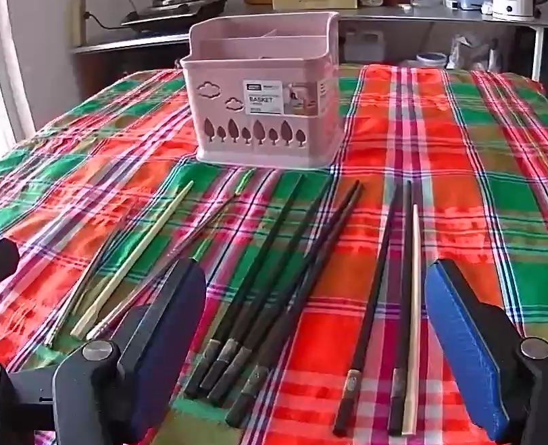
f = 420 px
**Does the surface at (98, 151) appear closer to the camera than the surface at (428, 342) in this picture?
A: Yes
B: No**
B

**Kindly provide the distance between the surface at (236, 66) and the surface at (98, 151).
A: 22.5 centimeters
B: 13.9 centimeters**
A

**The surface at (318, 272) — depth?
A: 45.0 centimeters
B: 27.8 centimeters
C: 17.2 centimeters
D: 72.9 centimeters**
B

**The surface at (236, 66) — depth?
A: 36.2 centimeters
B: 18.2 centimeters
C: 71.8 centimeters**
A

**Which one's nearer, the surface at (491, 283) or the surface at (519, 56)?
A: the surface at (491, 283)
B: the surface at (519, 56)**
A

